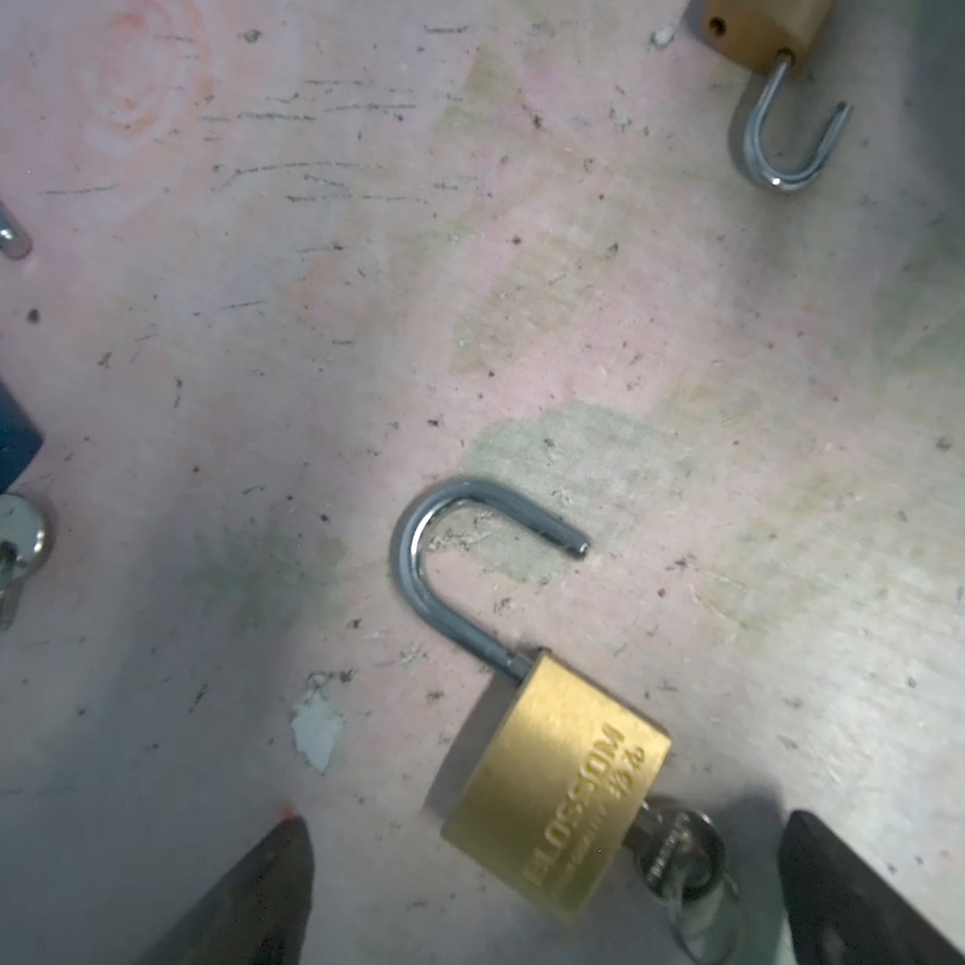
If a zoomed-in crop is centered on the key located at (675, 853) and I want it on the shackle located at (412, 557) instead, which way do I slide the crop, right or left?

left

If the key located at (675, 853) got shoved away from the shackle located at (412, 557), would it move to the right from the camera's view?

yes

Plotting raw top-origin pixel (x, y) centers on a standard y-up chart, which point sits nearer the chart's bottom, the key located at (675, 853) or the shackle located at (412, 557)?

the shackle

